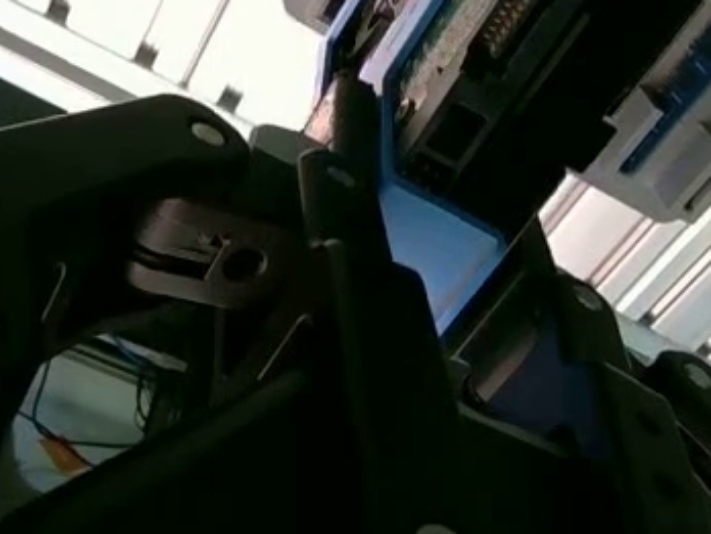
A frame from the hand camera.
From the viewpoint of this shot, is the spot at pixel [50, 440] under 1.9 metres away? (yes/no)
yes

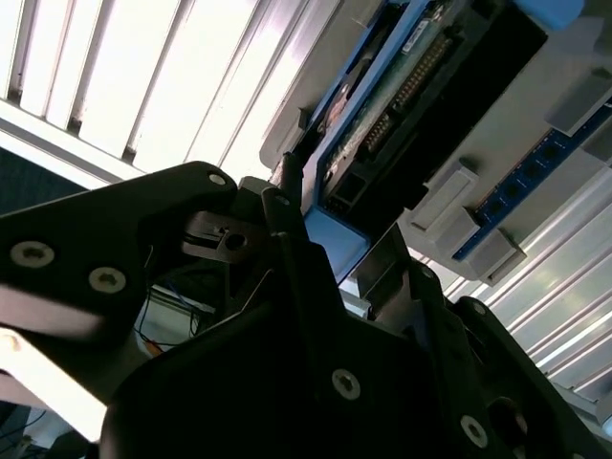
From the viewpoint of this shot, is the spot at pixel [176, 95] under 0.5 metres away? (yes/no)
yes

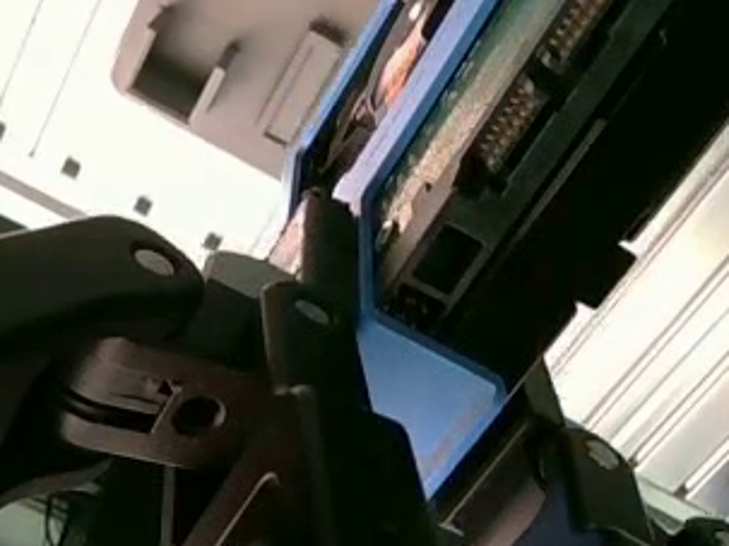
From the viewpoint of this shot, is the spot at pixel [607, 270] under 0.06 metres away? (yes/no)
no

